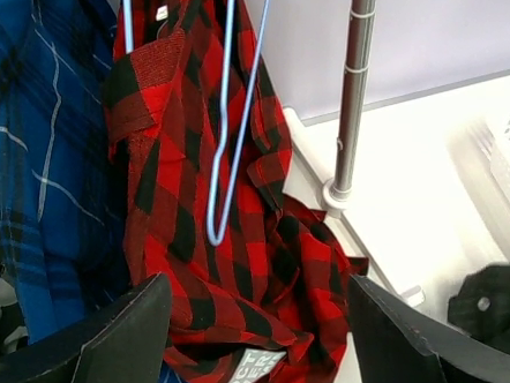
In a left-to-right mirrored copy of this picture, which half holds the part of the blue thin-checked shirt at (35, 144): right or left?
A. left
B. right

B.

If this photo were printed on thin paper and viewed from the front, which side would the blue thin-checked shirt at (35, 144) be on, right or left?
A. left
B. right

A.

